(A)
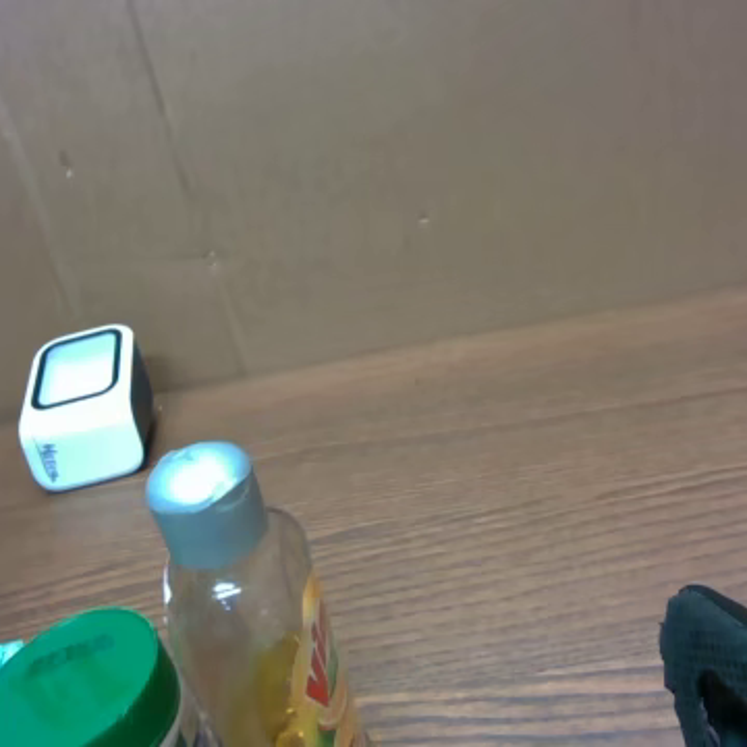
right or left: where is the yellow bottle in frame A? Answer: left
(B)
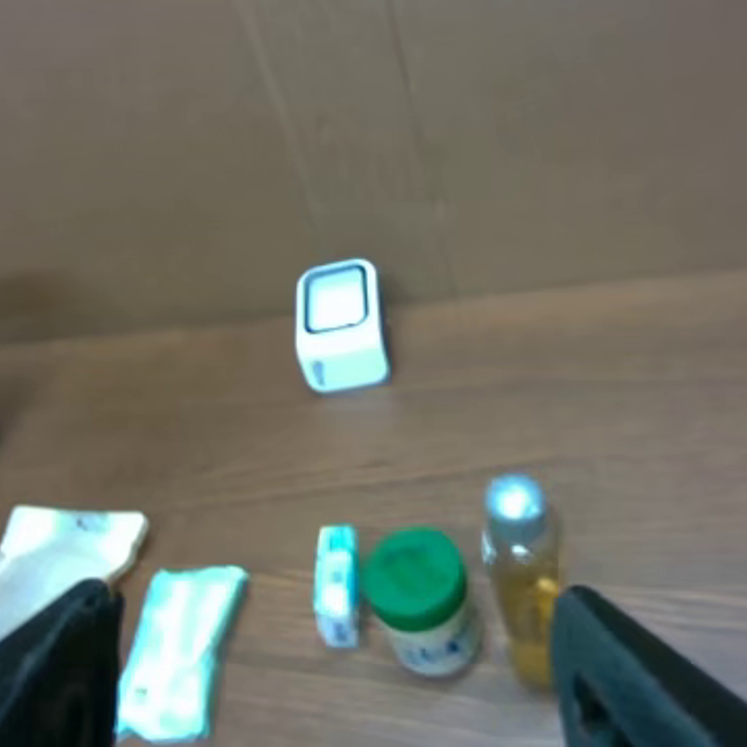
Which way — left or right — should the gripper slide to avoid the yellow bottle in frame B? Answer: left
